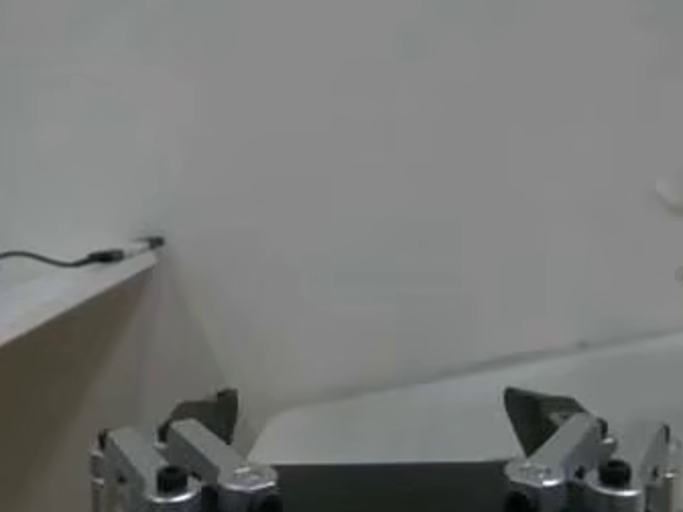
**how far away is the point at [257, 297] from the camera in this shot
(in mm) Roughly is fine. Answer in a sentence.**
It's 736 mm away.

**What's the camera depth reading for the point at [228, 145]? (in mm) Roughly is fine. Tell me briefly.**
Around 706 mm.

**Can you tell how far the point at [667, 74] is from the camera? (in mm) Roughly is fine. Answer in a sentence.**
It's roughly 617 mm from the lens.

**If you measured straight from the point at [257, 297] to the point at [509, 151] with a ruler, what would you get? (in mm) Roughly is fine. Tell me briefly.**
Straight line: 308 mm.

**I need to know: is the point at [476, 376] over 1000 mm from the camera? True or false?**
false

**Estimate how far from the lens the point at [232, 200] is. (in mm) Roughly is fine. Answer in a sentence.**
I'd estimate 717 mm.

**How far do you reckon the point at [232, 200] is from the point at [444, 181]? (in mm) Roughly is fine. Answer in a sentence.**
My estimate is 225 mm.

